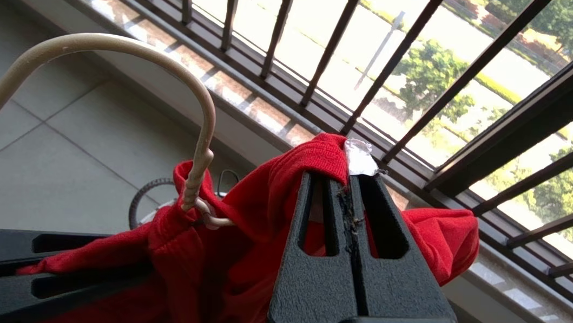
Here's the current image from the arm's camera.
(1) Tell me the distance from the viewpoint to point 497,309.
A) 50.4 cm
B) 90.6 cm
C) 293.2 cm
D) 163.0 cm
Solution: B) 90.6 cm
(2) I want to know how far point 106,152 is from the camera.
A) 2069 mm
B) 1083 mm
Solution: B) 1083 mm
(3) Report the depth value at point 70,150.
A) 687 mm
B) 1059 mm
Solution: B) 1059 mm
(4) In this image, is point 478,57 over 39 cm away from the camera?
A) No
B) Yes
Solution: B) Yes
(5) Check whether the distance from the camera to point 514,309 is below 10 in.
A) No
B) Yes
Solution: A) No
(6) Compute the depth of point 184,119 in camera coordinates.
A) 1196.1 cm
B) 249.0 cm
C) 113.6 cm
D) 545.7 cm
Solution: C) 113.6 cm
